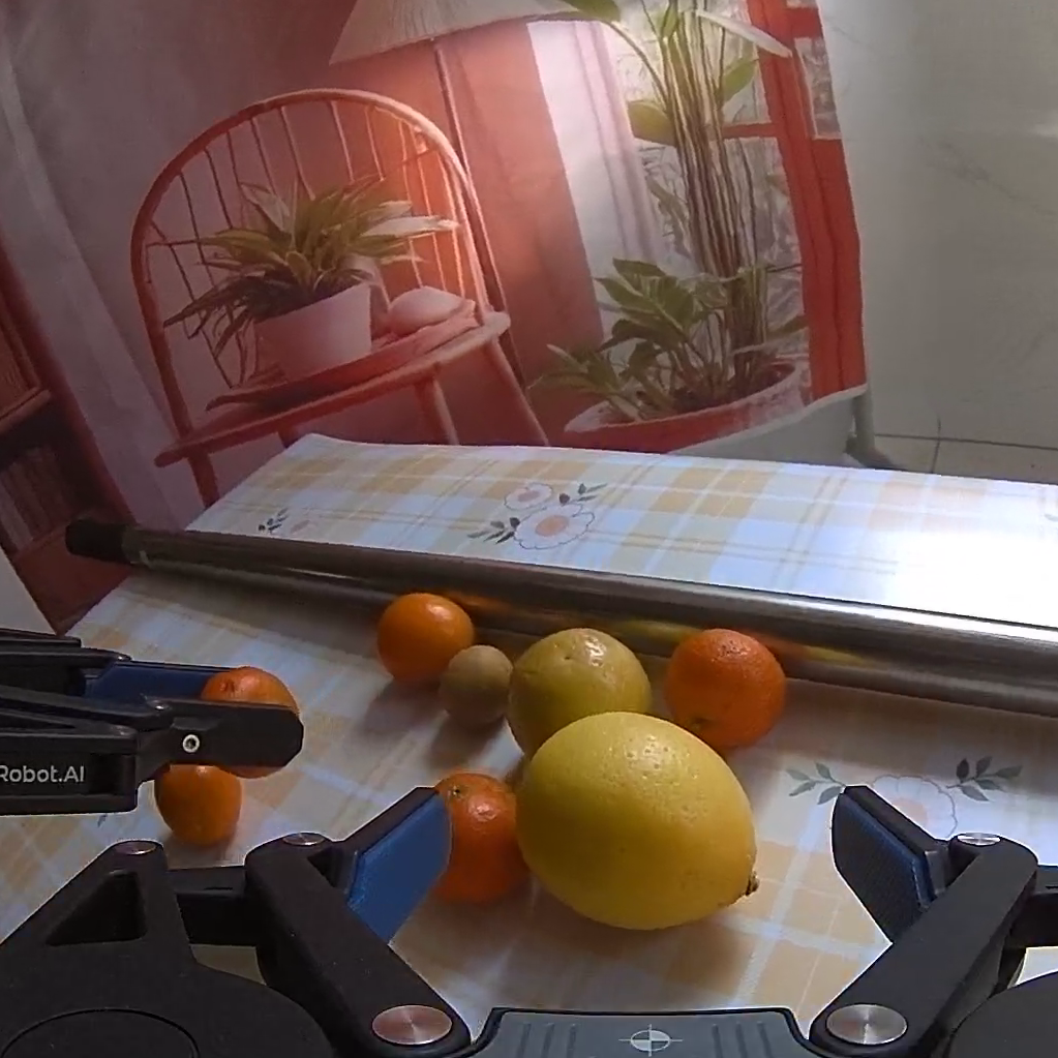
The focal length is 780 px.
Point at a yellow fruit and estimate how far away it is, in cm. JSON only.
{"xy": [570, 676], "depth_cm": 22.5}
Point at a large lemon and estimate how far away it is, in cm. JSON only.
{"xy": [633, 825], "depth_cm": 17.4}
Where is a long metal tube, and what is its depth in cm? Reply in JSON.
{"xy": [1006, 667], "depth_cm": 21.4}
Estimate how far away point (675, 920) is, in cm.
18.0
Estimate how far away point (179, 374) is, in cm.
75.7
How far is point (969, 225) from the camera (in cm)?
101.1
